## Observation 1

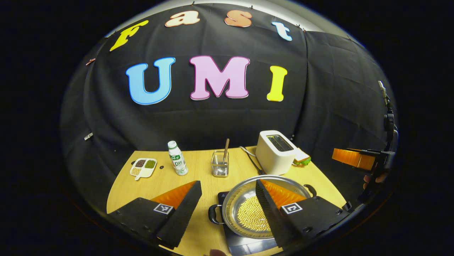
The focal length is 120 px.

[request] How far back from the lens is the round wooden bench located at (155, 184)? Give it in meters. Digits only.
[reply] 0.41
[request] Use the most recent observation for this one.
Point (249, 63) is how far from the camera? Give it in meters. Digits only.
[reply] 0.59
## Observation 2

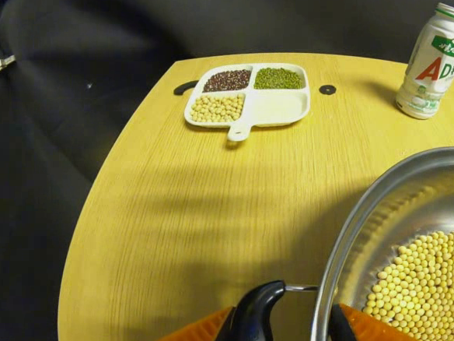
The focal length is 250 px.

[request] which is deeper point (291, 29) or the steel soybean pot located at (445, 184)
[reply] point (291, 29)
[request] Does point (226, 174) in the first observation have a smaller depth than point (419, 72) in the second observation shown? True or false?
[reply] false
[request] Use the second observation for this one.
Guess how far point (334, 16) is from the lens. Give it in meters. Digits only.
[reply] 0.40
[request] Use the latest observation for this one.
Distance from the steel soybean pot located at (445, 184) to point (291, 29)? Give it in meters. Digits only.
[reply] 0.46
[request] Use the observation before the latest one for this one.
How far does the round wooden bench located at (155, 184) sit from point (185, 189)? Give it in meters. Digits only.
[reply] 0.48
